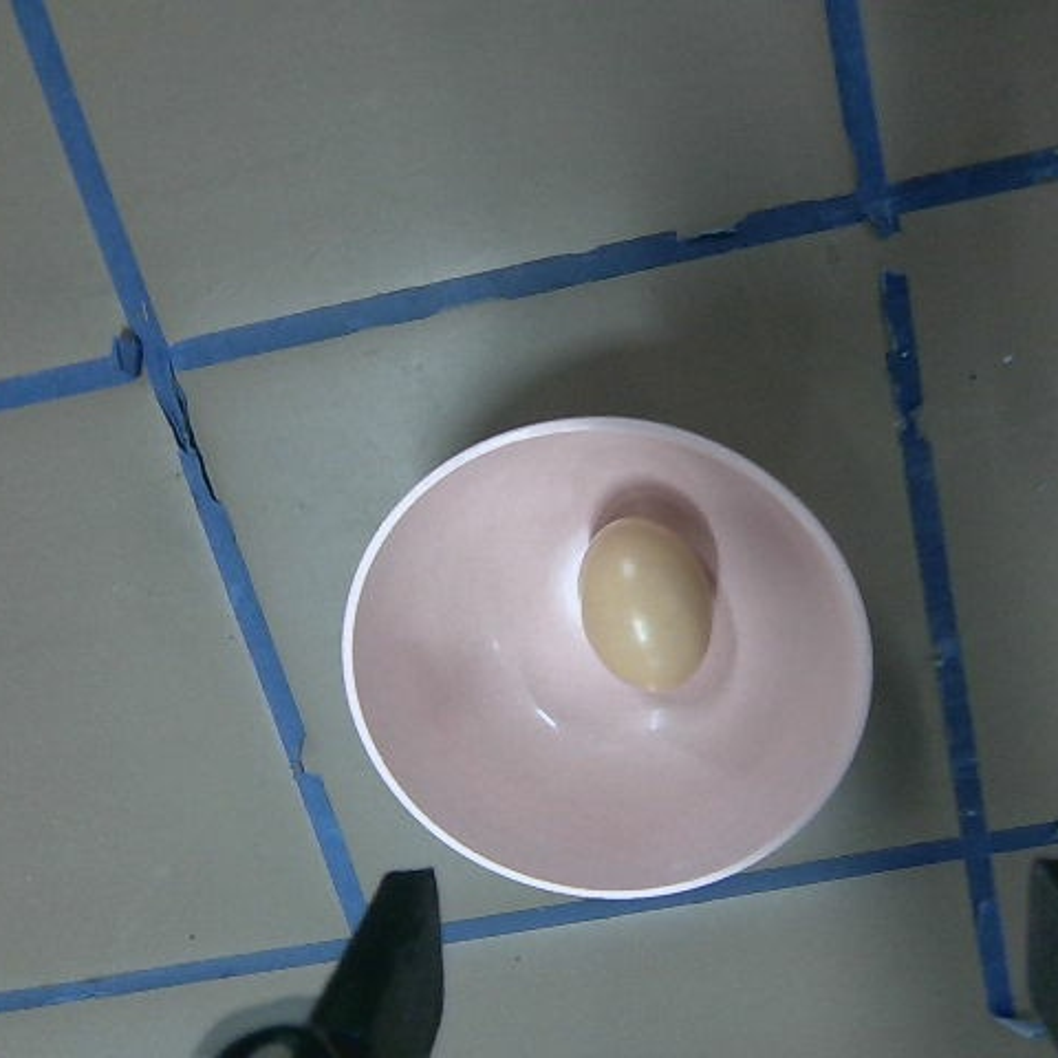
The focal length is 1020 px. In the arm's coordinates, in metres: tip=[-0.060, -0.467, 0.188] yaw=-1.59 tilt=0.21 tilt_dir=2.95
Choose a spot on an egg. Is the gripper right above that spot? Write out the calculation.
Egg: pixel (644, 585)
Spot straight below the gripper: (704, 537)
Error right in the image ~ -0.019 m
Error up in the image ~ -0.007 m
Image right, in the arm's axes = (cos(yaw), sin(yaw)) = (cos(-1.59), sin(-1.59)) = (-0.019, -1.000)
Image up, in the arm's axes = (-sin(yaw), cos(yaw)) = (1.000, -0.019)
Move = error right * image right + error up * image up = -0.019 * (-0.019, -1.000) + (-0.007) * (1.000, -0.019) = (-0.007, 0.019) m
Goal = tip + move = (-0.060, -0.467) + (-0.007, 0.019) = (-0.067, -0.448) m
Length of the move = sqrt((-0.007)**2 + 0.019**2) = 0.02025 m
Lined up (within 0.02 m)? 0.02025 >= 0.02, so no
